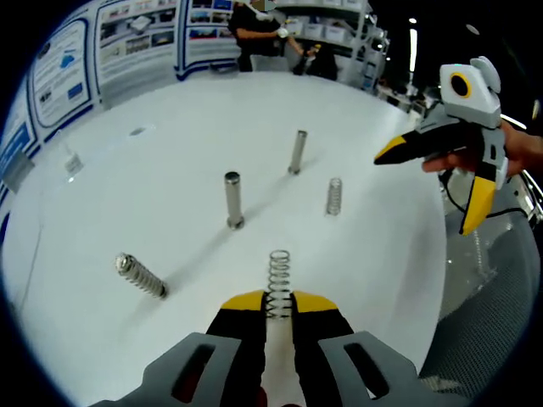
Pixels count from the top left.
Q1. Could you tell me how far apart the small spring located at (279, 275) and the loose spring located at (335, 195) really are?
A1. 11.5cm.

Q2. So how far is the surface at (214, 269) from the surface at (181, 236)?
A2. 4.7cm.

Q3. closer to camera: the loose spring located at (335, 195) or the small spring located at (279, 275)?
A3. The small spring.

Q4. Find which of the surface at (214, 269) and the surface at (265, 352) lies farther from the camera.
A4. The surface at (214, 269).

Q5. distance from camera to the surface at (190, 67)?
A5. 146.2cm.

